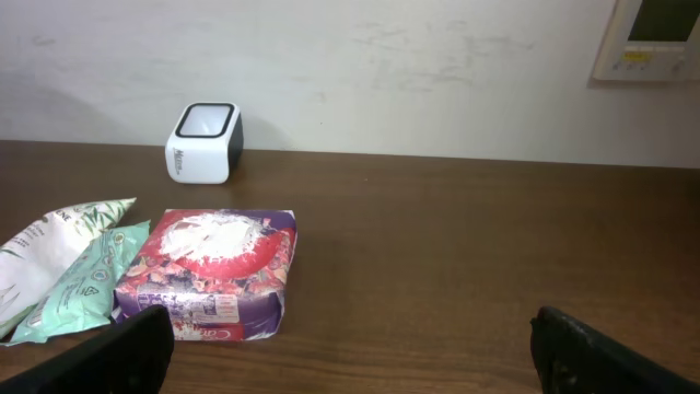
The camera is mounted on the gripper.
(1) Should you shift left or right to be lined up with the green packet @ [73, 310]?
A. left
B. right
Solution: A
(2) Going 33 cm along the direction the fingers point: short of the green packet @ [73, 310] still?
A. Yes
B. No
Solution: B
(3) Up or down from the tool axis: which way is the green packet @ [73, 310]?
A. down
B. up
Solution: A
